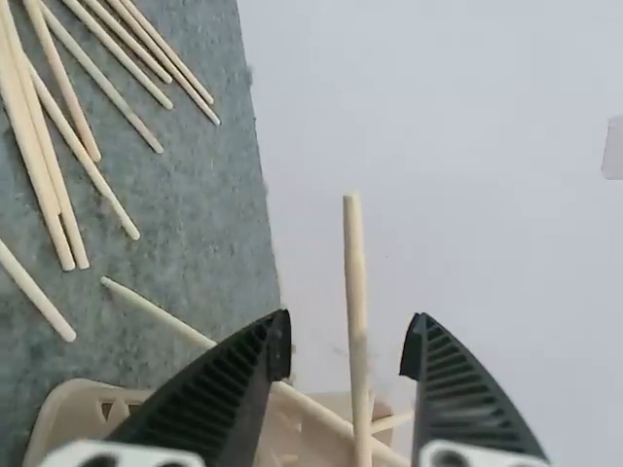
Operator: Along the optical axis, what's the offset from the surface at x=179, y=403 to the surface at x=388, y=214? Roughly is fine. Say it as you would aloud.
Robot: Thirty-three centimetres.
Operator: In this picture, how far from the camera is the surface at x=586, y=46? Roughly is fine. Say it as you would aloud.
Robot: Thirty-four centimetres.
Operator: In terms of depth, which comes first from the camera: the surface at x=576, y=161 or the surface at x=297, y=222?
Robot: The surface at x=576, y=161.
